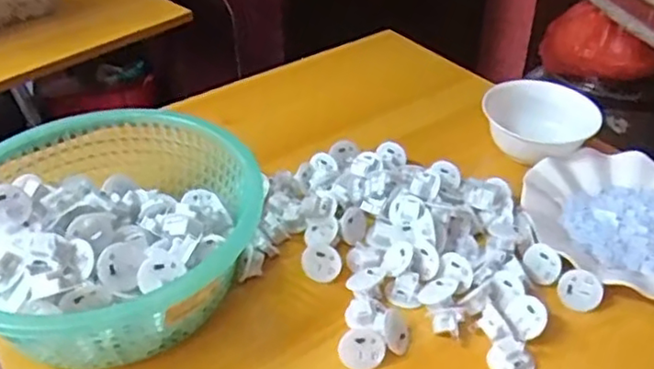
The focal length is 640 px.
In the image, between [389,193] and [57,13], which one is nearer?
[389,193]

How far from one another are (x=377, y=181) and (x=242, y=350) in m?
0.192

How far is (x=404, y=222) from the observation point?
552 mm

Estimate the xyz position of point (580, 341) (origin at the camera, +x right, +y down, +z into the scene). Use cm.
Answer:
(19.3, 11.9, 48.7)

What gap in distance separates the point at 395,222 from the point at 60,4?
0.739m

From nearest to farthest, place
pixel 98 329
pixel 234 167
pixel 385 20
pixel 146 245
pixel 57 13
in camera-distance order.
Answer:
pixel 98 329, pixel 146 245, pixel 234 167, pixel 57 13, pixel 385 20

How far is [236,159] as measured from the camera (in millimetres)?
532

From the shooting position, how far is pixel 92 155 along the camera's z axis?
1.894 ft

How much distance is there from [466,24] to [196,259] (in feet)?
4.104

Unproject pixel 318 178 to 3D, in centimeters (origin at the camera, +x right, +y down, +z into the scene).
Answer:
(-0.8, -0.5, 60.6)

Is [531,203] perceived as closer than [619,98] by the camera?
Yes

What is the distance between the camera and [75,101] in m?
1.367

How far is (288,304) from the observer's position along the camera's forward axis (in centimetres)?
52.0

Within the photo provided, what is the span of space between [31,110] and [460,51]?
1.021 metres

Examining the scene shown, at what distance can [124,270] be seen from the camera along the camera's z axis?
0.447 m

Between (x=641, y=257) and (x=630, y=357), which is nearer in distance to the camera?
(x=630, y=357)

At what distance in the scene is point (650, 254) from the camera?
550 millimetres

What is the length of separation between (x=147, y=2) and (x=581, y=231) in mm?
767

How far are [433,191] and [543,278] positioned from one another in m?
0.118

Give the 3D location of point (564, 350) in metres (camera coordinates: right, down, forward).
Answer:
(0.177, 0.123, 0.480)

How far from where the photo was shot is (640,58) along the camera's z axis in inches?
39.68

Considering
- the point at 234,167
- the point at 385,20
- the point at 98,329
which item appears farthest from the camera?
the point at 385,20

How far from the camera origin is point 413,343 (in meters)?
0.481
